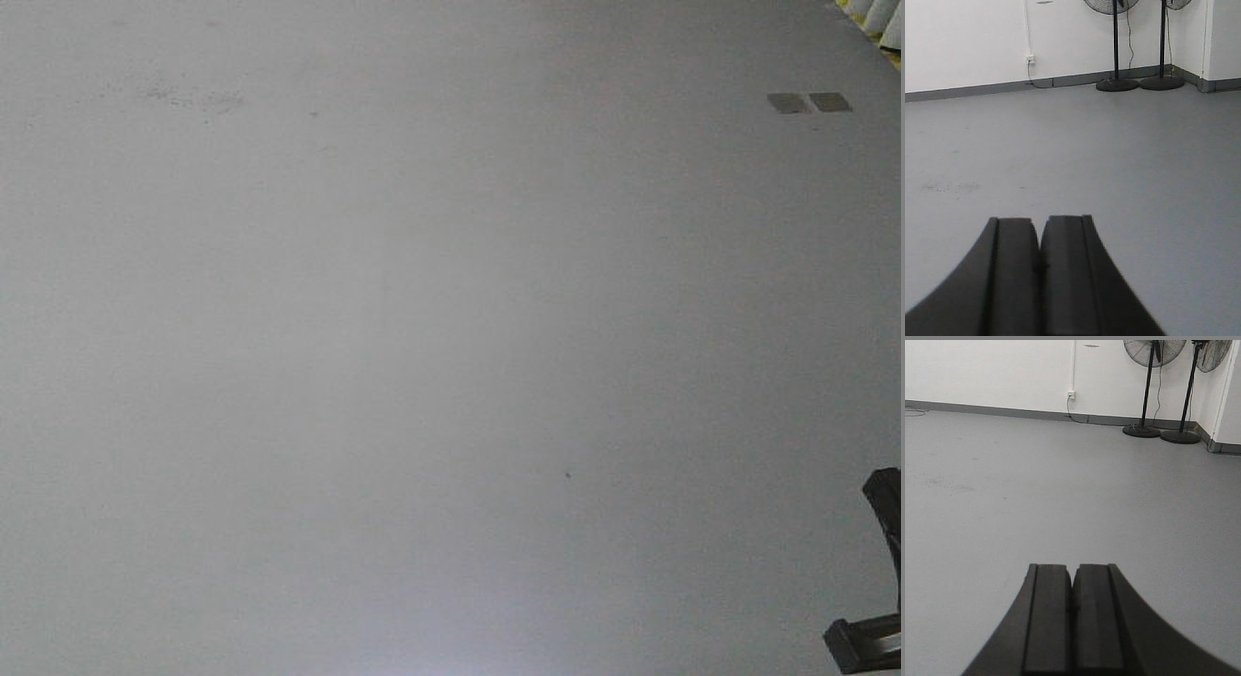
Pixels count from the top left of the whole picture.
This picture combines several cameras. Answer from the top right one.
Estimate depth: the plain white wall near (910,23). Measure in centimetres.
335.7 cm
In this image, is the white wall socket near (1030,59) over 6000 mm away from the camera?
no
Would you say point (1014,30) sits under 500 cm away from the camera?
yes
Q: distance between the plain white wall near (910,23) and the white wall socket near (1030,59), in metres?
1.107 m
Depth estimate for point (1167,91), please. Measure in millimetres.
3387 mm
